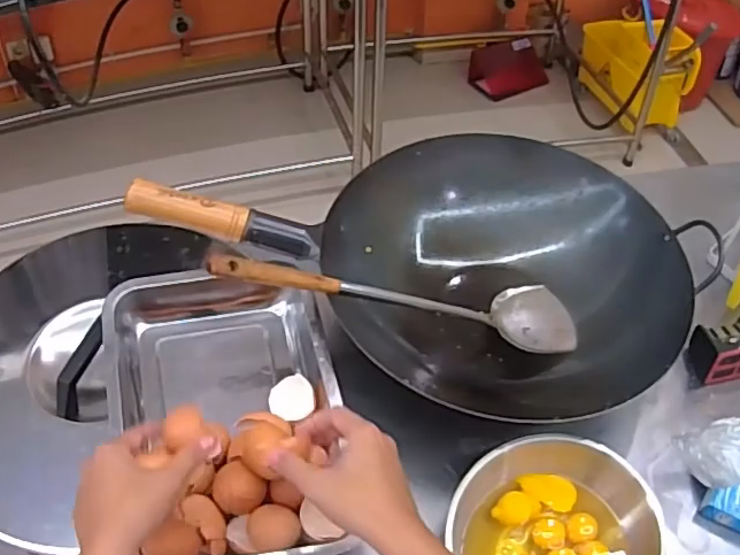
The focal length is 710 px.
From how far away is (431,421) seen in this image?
0.701 meters

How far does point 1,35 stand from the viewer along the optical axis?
7.089ft

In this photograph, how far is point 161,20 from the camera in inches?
88.27

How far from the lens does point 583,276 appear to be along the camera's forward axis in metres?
0.795

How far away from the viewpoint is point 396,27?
2.767 meters

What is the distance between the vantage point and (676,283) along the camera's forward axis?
69.3 cm

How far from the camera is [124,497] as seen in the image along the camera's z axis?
17.33 inches

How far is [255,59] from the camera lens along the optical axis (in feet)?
8.321
